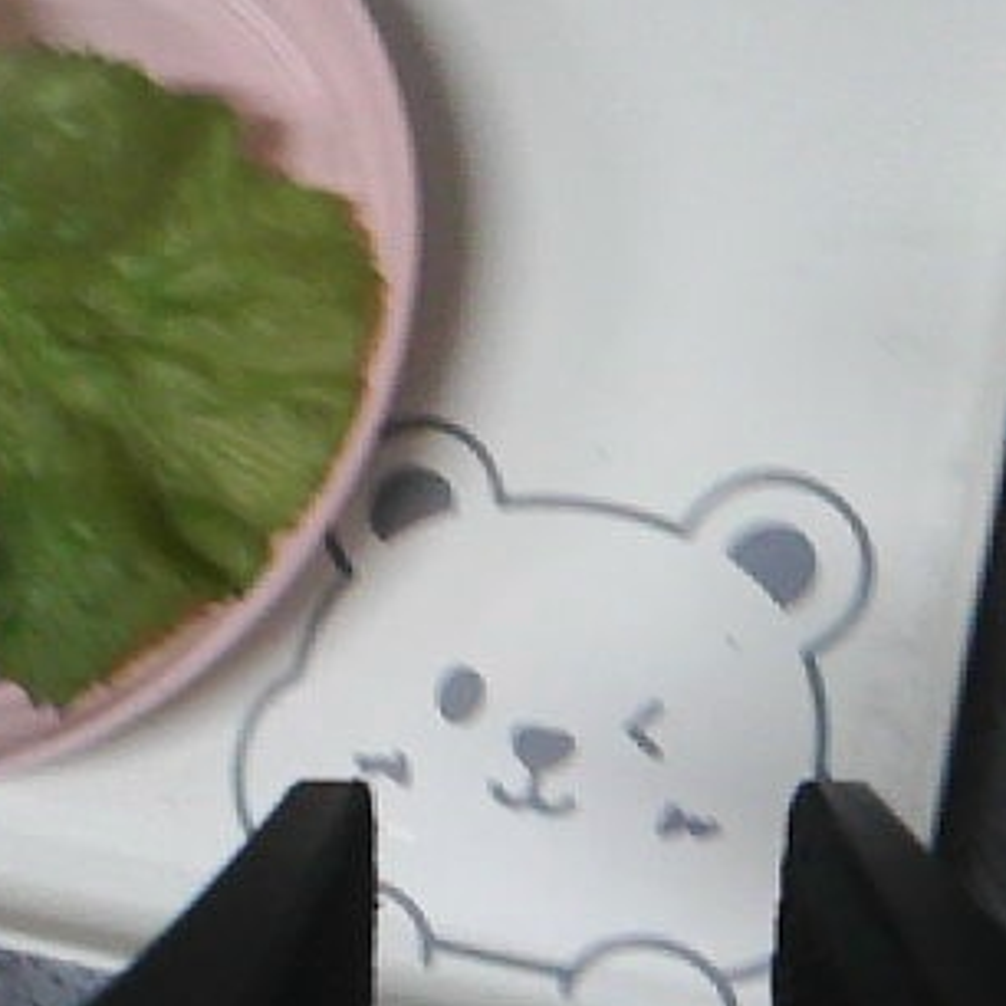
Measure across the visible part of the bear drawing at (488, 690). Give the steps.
Real span ≈ 10.0 cm
Edges: (302, 646), (823, 770)
Apparent span = √((823 - 302)² + (770 - 646)²) = 536 px
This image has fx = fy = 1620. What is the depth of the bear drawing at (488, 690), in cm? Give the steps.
Depth = focal length · real span / apparent span = 1620 · 10.0 / 536 = 30.2 cm
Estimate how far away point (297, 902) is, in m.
0.094
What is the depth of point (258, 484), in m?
0.297
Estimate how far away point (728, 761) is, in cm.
28.6
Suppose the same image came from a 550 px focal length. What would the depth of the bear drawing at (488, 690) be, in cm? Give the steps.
Depth = focal length · real span / apparent span = 550 · 10.0 / 536 = 10.3 cm
